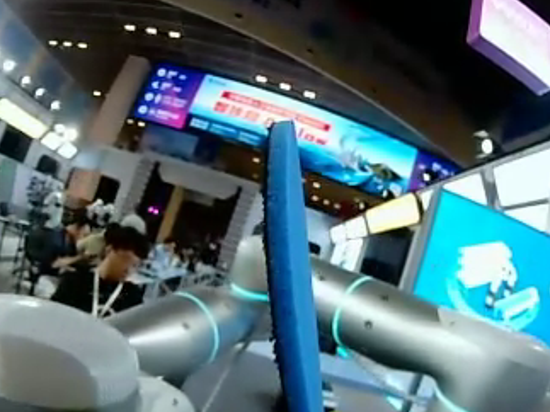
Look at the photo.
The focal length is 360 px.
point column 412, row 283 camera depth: 4.6 feet
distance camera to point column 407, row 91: 17.6 feet
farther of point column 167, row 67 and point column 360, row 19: point column 167, row 67
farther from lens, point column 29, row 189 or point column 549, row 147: point column 29, row 189
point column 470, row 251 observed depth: 4.6 feet
